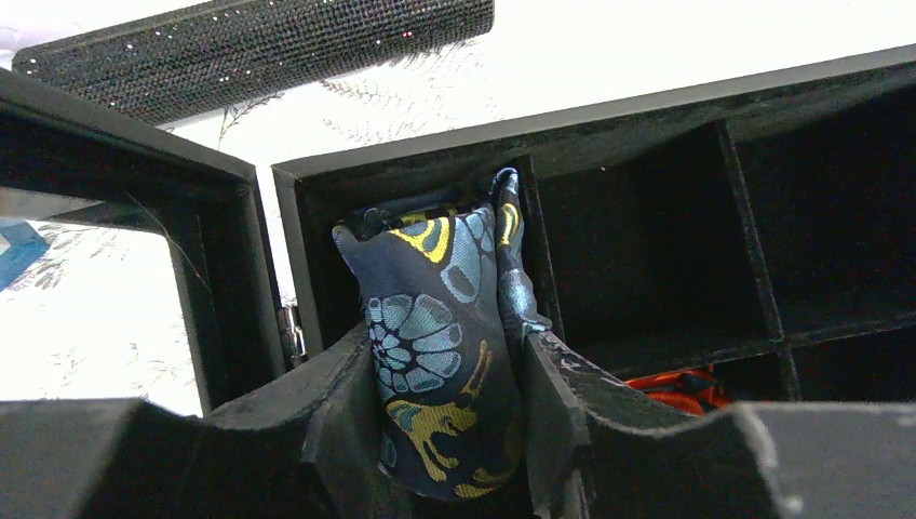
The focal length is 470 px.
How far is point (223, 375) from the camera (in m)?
0.128
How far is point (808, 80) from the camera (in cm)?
14.5
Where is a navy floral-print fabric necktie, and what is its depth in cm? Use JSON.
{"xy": [430, 248], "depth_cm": 11.0}
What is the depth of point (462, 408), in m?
0.113
